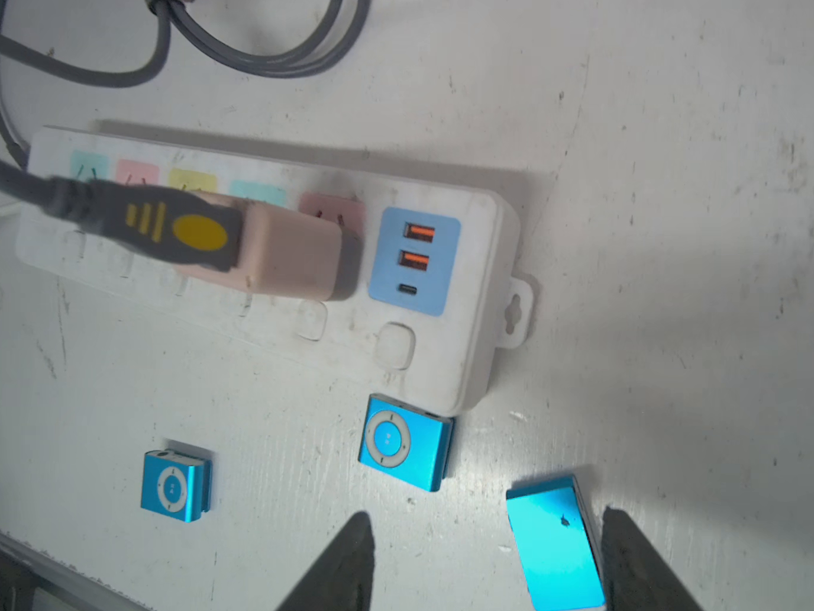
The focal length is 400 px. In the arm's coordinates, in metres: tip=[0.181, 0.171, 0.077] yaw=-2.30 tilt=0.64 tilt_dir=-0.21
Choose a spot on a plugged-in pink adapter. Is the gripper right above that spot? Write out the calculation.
Plugged-in pink adapter: pixel (301, 257)
Where the gripper would land: (520, 448)
Offset right in the picture ≈ -0.059 m
Offset up in the picture ≈ 0.066 m
Picture right, in the arm's axes = (cos(yaw), sin(yaw)) = (cos(-2.30), sin(-2.30)) = (-0.666, -0.746)
Picture up, in the arm's axes = (-sin(yaw), cos(yaw)) = (0.746, -0.666)
Move = offset right × picture right + offset up × picture up = -0.059 × (-0.666, -0.746) + 0.066 × (0.746, -0.666) = (0.089, 0.000) m
Target = tip + move = (0.181, 0.171) + (0.089, 0.000) = (0.270, 0.171) m
Length of the move = √(0.089² + 0.000²) = 0.089 m
Lined up (within 0.02 m)? 0.089 ≥ 0.02, so no
